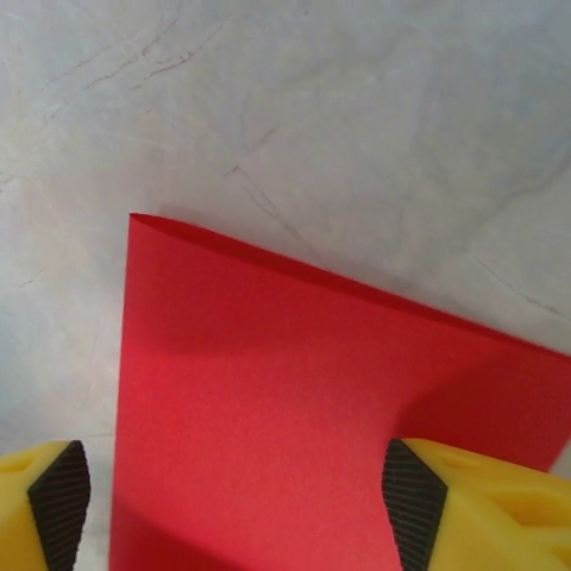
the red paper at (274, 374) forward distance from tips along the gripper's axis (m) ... 0.019
